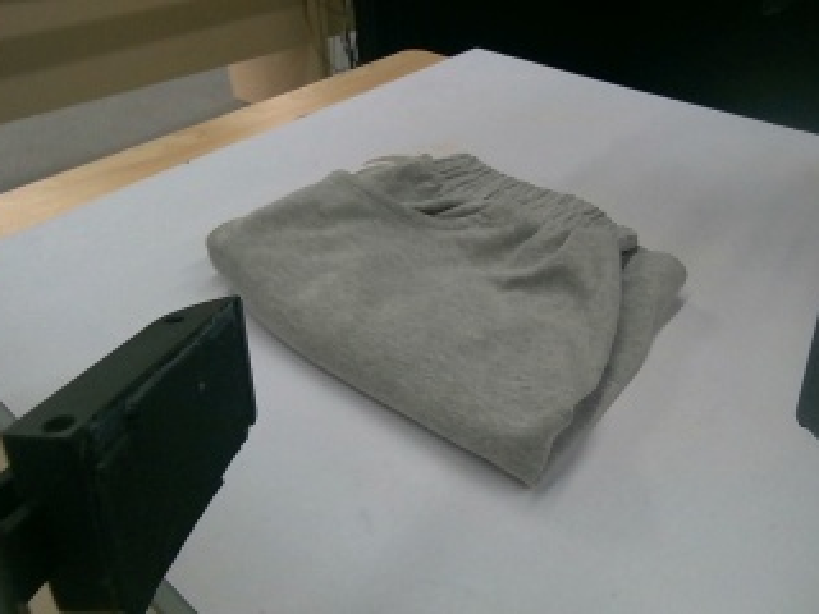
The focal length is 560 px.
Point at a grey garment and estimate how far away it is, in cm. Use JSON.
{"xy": [449, 280], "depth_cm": 30.6}
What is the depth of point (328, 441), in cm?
24.9
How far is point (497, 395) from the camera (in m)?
0.240
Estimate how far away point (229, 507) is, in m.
0.223
